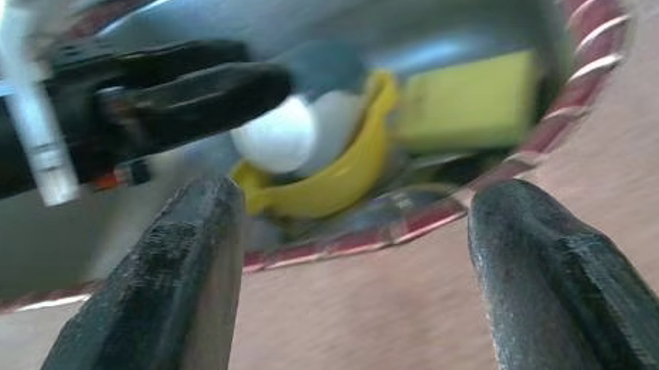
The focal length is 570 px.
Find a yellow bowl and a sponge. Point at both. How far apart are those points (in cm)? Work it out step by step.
Yellow bowl: at (339, 186), depth ≈ 38.0 cm
Sponge: at (471, 105), depth ≈ 39.3 cm
Gap across the image ≈ 10.7 cm
Depth gap = 39.3 − 38.0 = 1.3 cm
Distance = √(gap across the image² + depth gap²) = √(10.7² + 1.3²) = 10.8 cm
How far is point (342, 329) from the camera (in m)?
0.146
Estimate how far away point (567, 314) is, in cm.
6.6
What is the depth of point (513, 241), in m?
0.084
